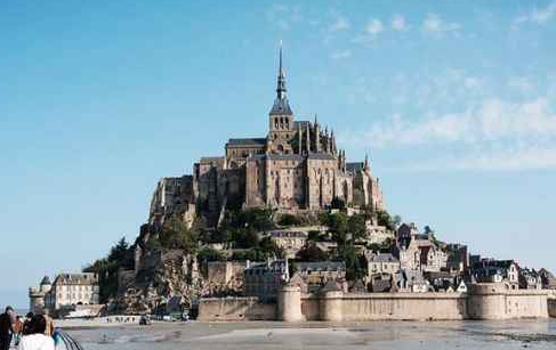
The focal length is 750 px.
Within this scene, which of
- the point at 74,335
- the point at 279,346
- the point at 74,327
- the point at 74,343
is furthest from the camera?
the point at 74,327

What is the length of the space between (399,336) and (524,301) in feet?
104

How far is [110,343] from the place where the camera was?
3999 centimetres

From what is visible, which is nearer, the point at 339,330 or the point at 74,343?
the point at 74,343

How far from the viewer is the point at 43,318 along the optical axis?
8271mm

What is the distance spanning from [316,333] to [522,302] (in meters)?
31.2

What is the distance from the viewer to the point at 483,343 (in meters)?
40.1

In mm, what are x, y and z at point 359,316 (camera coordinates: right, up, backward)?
(7354, -12931, -68018)

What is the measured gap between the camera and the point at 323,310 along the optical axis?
2658 inches

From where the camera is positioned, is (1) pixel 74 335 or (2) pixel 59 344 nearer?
(2) pixel 59 344

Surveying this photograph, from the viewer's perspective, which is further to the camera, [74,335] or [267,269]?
[267,269]

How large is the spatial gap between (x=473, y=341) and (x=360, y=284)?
31.8 meters

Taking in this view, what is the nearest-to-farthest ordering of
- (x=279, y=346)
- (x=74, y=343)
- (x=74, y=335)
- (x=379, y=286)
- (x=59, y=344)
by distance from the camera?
(x=59, y=344), (x=74, y=343), (x=279, y=346), (x=74, y=335), (x=379, y=286)

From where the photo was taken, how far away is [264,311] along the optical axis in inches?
2746

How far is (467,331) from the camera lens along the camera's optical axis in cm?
5233

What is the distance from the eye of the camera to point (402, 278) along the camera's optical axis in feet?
244

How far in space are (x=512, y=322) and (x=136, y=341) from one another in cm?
3892

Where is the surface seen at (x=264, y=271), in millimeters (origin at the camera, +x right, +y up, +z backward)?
(-1437, -10109, -77076)

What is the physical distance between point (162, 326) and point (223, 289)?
17.5 meters

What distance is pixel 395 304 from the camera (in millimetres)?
68670

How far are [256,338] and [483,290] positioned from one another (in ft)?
100

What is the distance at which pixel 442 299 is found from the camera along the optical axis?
2731 inches

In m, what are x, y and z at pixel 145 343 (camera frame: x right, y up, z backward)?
(-7.25, -9.27, -40.09)
